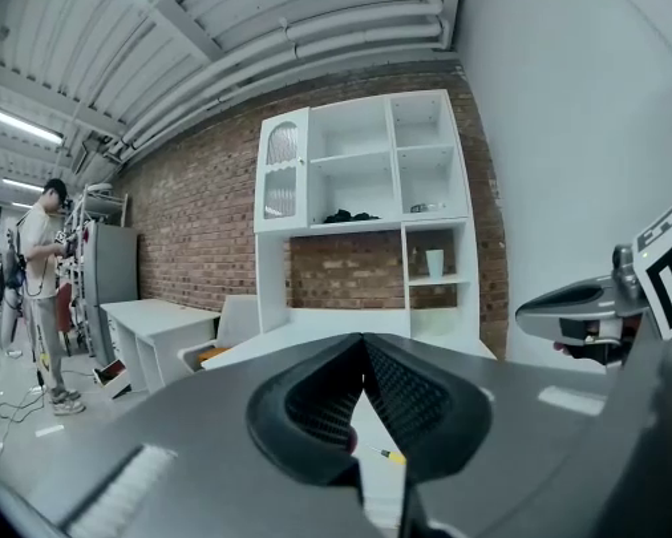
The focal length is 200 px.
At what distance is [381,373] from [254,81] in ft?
6.551

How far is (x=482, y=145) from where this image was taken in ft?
2.874

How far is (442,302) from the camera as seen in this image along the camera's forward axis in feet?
3.357

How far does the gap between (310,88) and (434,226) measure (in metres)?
1.435

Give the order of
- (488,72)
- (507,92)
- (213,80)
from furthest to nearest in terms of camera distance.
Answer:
(213,80)
(488,72)
(507,92)

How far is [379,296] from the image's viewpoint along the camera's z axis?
113.0cm

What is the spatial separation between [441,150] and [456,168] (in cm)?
10.5

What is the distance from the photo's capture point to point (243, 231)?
139.5cm

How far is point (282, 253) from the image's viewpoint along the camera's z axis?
1195 mm

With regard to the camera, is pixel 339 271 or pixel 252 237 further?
pixel 252 237

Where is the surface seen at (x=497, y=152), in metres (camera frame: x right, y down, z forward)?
(0.910, -0.652, 0.792)

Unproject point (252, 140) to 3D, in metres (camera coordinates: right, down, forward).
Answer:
(-0.687, -0.984, 1.350)

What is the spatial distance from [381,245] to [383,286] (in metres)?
0.236

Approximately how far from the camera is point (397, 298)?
1.098m

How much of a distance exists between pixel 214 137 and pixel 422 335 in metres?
2.208

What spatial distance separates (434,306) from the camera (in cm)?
103.8

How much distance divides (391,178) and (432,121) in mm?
445

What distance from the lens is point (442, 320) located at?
0.898 m

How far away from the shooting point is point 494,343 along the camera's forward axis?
936 millimetres

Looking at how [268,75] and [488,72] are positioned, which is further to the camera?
[268,75]

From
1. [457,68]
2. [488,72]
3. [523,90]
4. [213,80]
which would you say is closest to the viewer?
[523,90]

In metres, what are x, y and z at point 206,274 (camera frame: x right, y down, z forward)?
(-1.054, 0.066, 1.537)

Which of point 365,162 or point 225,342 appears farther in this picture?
point 225,342
